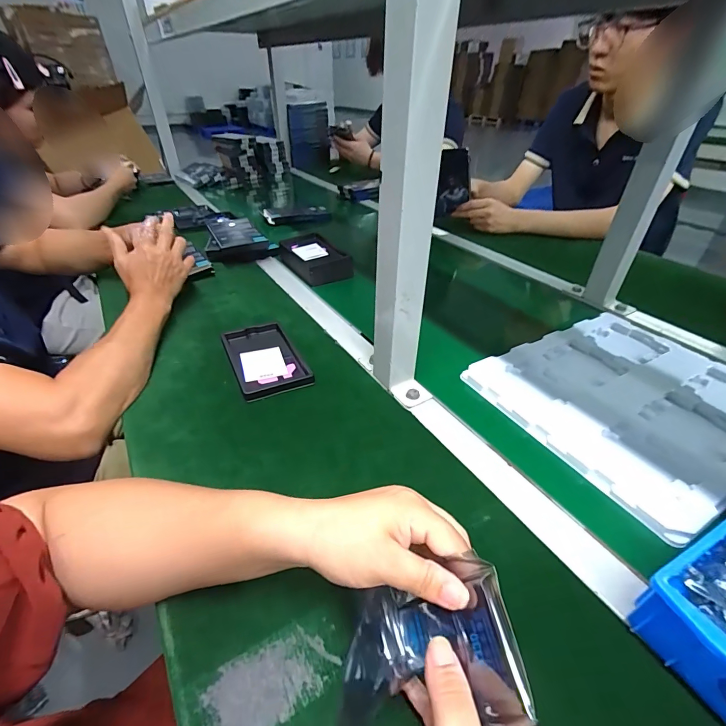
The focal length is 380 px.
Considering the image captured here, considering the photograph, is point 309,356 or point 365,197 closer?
point 309,356

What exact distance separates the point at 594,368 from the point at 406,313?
0.293m

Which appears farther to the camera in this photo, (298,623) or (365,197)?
(365,197)

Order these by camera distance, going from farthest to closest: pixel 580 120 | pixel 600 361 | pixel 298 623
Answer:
1. pixel 580 120
2. pixel 600 361
3. pixel 298 623

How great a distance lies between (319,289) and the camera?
74.6cm

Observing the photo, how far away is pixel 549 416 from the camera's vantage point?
1.477 feet

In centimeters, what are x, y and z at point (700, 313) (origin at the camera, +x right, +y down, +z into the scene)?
(57.1, -8.0, 65.7)

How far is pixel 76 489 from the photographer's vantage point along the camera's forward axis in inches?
11.20

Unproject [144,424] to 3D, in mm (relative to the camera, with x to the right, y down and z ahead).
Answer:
(-253, 73, 429)

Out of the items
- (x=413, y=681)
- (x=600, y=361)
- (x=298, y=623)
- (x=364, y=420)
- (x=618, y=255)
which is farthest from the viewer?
(x=618, y=255)

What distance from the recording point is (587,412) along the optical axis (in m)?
0.451

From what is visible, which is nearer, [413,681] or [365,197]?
[413,681]

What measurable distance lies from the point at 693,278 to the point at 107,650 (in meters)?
1.462

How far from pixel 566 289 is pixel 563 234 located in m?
0.322

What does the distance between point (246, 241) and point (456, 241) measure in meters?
0.509

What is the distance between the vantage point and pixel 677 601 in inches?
8.92

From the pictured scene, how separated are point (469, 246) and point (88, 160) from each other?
1204mm

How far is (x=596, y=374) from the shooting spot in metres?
0.514

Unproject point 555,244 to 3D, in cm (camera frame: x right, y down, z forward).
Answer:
(48.6, -29.5, 98.6)

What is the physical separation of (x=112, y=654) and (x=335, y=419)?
942 mm

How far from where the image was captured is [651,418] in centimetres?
44.8

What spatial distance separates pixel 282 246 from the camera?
0.819 metres

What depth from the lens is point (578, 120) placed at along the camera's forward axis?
1100 mm
